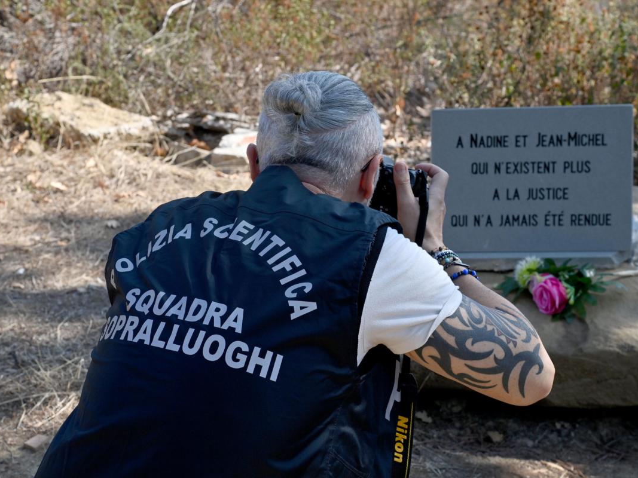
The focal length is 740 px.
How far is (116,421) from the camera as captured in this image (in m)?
1.26

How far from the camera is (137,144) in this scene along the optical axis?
5837 mm

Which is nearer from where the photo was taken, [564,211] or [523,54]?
[564,211]

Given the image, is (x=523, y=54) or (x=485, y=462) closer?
(x=485, y=462)

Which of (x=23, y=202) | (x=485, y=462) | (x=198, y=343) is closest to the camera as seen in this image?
(x=198, y=343)

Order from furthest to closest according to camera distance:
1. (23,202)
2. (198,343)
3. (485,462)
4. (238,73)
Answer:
(238,73) → (23,202) → (485,462) → (198,343)

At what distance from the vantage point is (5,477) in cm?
266

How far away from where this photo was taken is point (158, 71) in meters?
6.65

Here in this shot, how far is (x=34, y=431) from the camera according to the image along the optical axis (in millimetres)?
2903

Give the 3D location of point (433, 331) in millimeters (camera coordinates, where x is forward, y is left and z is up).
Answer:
(1358, -209, -169)

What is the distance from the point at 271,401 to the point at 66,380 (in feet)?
7.18

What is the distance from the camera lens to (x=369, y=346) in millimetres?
1335

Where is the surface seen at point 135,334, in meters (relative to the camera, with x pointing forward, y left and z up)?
(1.34, 0.33, -0.17)

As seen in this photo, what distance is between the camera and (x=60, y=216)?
4832 mm

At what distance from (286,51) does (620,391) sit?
437cm

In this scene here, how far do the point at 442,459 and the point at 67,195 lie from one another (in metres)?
3.30

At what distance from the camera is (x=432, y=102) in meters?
6.86

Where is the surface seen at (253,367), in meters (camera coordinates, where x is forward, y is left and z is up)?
(1.25, 0.11, -0.21)

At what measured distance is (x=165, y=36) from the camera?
683cm

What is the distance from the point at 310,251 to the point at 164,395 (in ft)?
1.14

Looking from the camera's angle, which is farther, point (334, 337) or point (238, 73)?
point (238, 73)

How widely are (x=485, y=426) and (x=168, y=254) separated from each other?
2159mm

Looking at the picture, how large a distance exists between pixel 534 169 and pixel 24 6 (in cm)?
519
